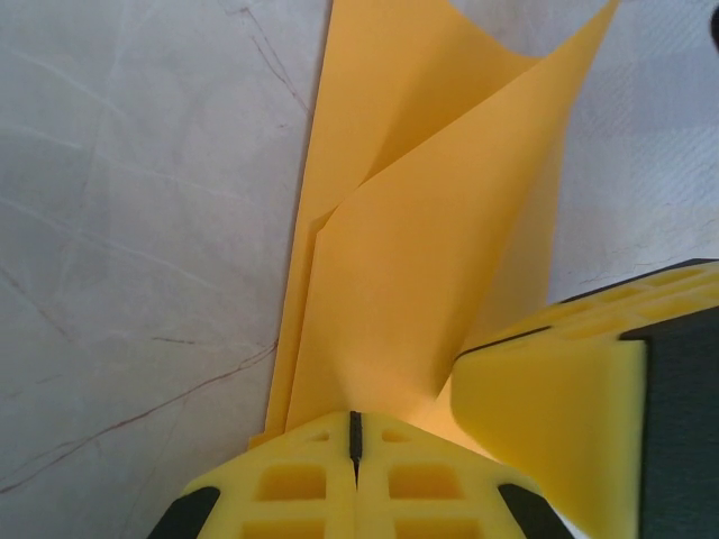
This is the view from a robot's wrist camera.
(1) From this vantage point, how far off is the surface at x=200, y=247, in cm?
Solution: About 7.3 cm
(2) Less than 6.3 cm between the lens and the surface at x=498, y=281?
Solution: No
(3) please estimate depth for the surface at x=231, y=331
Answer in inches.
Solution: About 3.1 in
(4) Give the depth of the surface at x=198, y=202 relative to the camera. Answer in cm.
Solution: About 7.2 cm
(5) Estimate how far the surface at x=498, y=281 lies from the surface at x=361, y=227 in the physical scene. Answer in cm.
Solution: About 5.2 cm
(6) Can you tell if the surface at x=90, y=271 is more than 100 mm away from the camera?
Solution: No
